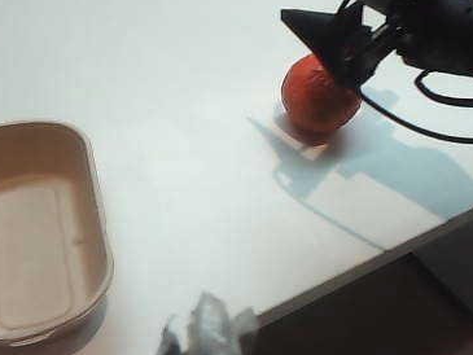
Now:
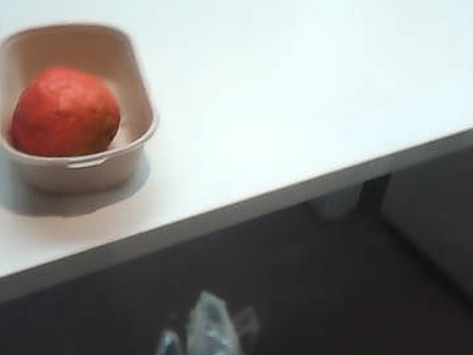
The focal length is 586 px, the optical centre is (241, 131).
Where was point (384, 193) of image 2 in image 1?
hidden
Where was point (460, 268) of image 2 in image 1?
[433, 256]
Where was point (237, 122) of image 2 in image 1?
[203, 227]
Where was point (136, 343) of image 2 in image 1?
hidden
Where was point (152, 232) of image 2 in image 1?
out of view
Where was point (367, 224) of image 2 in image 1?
hidden
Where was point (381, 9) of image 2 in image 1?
hidden
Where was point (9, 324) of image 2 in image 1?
out of view
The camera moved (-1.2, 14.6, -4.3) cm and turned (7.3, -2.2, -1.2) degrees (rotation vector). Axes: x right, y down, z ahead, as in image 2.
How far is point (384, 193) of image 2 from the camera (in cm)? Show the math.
Same point in image 1: hidden, so can't triangulate
Depth by eye ≈ 141.1 cm
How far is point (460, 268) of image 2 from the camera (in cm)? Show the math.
Same point in image 1: (433, 256)
Lens distortion: small
Corrected for the turn = (433, 256) rotated by (-7.3, 2.2, 1.2) degrees = (462, 344)
Disparity in y = 344 - 268 = 76 px
Pixels from centre = 344 - 131 = 213 px
Depth = (focal length * move down - pixels from centre * move ahead) / disparity = (586 * 14.6 - 213 * (-4.3)) / 76 = (8555.6 - (-915.9)) / 76 = 9471.5 / 76 = 124.6 cm
